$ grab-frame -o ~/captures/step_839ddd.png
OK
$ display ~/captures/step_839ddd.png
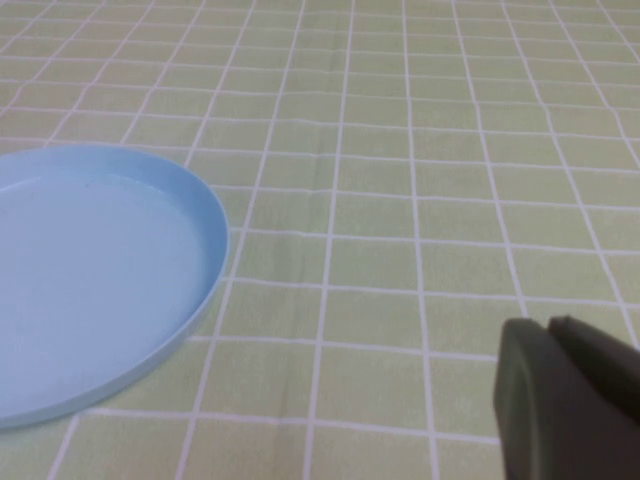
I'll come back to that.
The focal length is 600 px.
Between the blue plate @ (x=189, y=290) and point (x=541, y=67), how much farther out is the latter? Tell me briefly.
196 millimeters, approximately.
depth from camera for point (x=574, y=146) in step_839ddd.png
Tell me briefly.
It's about 423 millimeters away.
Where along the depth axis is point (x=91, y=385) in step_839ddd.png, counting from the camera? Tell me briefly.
Maybe 272 millimeters.
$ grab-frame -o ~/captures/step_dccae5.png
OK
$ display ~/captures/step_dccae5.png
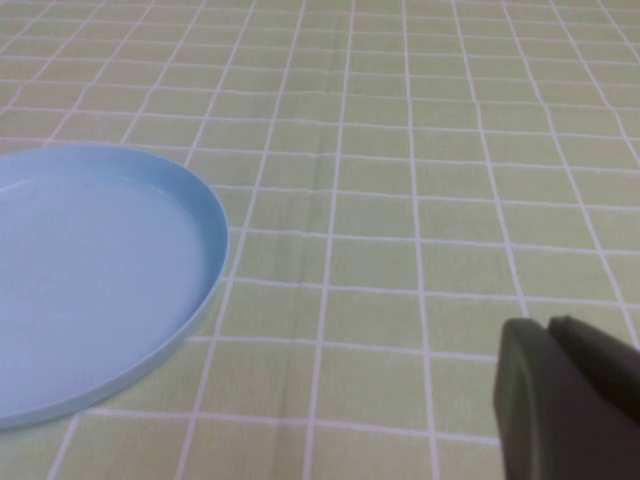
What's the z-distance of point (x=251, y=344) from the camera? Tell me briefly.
About 291 millimeters from the camera.
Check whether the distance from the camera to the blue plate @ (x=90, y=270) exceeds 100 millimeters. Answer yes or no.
Yes
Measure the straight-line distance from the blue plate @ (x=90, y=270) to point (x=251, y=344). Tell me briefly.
I'd say 101 millimeters.
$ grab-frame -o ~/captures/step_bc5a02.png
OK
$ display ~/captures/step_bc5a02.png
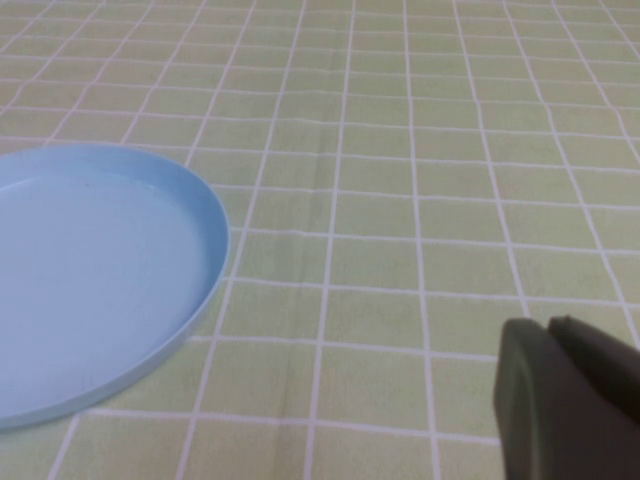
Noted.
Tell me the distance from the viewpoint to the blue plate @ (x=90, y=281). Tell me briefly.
Roughly 318 millimeters from the viewpoint.
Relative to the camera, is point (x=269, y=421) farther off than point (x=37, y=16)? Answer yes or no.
No
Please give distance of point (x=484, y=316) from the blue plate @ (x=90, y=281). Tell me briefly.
About 203 millimeters apart.
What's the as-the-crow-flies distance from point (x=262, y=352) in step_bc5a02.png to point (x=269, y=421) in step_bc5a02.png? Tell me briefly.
approx 37 millimeters
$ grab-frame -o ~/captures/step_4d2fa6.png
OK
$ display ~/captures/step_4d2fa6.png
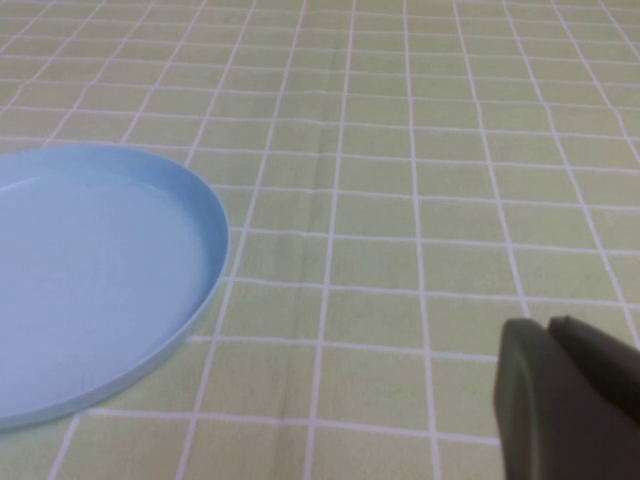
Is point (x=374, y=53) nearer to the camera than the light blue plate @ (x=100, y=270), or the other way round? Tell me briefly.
It looks like the light blue plate @ (x=100, y=270) is nearer.
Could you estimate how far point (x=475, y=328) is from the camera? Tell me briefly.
299 millimeters.
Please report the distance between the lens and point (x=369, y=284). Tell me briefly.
I'd say 321 millimeters.
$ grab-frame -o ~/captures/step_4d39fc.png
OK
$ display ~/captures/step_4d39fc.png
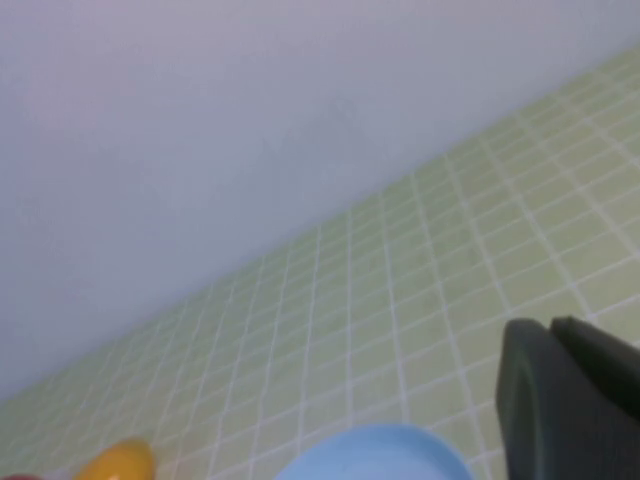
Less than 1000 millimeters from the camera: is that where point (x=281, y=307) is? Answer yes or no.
Yes
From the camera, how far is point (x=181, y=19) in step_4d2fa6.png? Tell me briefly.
582 millimeters.
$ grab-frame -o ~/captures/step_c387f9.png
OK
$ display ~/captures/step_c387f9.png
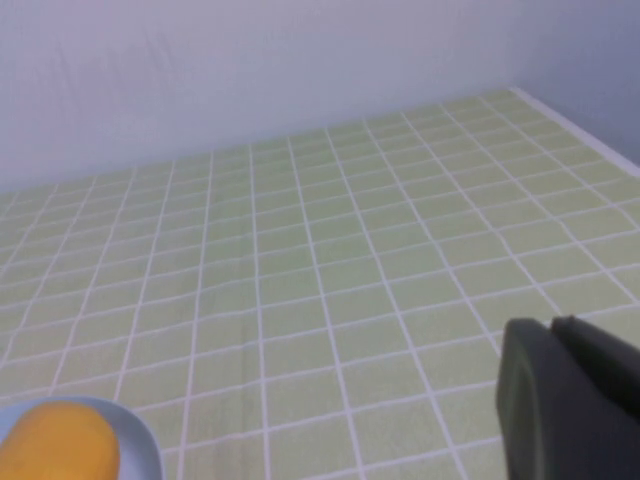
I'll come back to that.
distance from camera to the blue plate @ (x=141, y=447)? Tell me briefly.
Maybe 352 millimeters.
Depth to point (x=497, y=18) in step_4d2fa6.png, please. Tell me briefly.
Close to 585 millimeters.
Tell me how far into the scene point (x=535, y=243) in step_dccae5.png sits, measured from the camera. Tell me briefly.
I'd estimate 347 millimeters.
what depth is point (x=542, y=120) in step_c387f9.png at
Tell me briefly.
That's 680 millimeters.
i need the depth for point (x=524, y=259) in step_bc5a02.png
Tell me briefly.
Somewhere near 336 millimeters.
